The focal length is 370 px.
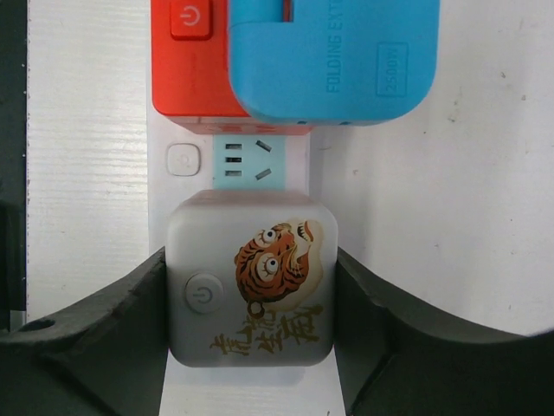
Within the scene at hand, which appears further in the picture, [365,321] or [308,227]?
[308,227]

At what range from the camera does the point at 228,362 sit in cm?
12.1

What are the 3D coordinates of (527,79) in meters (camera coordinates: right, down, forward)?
(0.133, -0.068, 0.206)

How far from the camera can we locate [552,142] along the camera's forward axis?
0.209 m

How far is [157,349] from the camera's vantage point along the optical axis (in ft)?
0.378

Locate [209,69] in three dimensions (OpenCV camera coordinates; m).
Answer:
(-0.021, -0.042, 0.113)

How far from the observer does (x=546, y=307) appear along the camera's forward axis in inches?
8.57

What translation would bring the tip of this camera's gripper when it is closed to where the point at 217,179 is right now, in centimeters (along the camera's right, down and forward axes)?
(-1.8, -3.2, 2.3)

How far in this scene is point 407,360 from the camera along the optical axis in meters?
0.072

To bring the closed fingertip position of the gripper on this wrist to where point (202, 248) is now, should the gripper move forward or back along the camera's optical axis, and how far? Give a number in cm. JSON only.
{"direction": "back", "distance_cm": 3.0}

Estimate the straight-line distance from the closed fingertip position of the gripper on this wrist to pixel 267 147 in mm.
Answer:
50

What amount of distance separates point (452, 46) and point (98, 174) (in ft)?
0.667

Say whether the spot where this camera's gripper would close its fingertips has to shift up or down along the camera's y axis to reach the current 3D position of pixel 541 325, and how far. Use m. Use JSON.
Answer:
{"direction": "down", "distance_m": 0.048}

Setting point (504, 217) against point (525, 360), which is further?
point (504, 217)

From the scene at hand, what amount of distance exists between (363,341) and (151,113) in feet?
0.481

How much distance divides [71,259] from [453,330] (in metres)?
0.201

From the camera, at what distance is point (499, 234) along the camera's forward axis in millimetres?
213

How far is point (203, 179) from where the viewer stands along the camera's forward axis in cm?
17.8

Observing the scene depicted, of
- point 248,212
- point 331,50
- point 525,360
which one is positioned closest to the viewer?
point 525,360

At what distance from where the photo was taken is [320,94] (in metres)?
0.099

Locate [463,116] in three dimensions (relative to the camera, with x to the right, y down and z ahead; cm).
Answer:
(10.0, -4.9, 20.6)

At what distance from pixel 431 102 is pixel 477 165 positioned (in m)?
0.043

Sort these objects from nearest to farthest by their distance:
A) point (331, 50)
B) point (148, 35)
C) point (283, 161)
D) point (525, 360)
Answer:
1. point (525, 360)
2. point (331, 50)
3. point (283, 161)
4. point (148, 35)

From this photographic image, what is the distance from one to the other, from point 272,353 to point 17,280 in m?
0.177

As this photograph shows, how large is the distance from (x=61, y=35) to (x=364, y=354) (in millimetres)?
214

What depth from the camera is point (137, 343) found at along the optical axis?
0.095 metres
